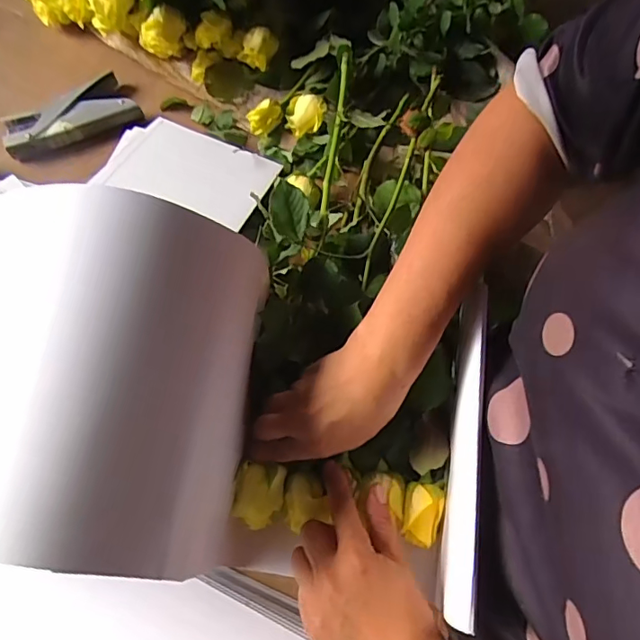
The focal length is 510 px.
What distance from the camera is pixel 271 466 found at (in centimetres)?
37.1

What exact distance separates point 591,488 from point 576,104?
19.6 cm

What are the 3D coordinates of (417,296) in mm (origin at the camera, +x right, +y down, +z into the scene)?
(61, -15, 317)

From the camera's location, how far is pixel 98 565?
0.832 ft

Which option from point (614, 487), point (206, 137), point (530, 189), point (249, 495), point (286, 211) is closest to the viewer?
point (614, 487)

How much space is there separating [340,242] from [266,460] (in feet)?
0.66

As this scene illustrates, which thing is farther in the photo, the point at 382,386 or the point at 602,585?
the point at 382,386

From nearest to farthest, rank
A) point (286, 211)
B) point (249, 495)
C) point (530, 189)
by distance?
point (530, 189) < point (249, 495) < point (286, 211)

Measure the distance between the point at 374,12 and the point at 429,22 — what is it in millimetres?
72

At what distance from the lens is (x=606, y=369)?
20.0 centimetres

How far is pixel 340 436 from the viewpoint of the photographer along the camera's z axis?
13.26 inches

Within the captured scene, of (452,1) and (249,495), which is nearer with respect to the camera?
(249,495)

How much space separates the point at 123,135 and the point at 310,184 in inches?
9.48

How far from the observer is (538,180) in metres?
0.30

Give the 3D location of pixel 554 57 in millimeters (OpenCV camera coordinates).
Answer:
(130, -146, 281)

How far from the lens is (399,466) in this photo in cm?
38.4

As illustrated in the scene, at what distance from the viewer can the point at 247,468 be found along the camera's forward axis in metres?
0.37

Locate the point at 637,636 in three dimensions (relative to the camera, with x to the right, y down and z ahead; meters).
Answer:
(0.113, 0.113, 0.180)

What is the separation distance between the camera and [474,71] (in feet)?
2.02

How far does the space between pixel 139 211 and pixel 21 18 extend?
580 millimetres

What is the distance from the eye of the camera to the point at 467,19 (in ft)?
1.90

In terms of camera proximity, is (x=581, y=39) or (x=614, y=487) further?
(x=581, y=39)

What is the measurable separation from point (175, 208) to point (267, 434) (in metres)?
0.17
